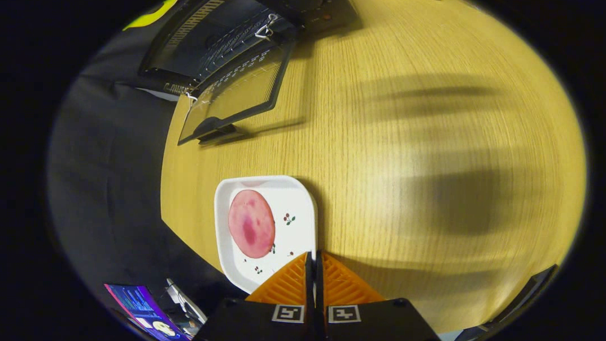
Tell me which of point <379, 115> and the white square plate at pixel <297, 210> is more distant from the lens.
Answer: white square plate at pixel <297, 210>
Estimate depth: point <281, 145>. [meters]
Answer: 0.190
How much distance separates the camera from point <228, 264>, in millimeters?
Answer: 200
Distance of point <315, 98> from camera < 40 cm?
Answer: yes
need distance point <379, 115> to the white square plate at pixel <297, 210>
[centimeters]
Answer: 11.7
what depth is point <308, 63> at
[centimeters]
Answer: 17.7
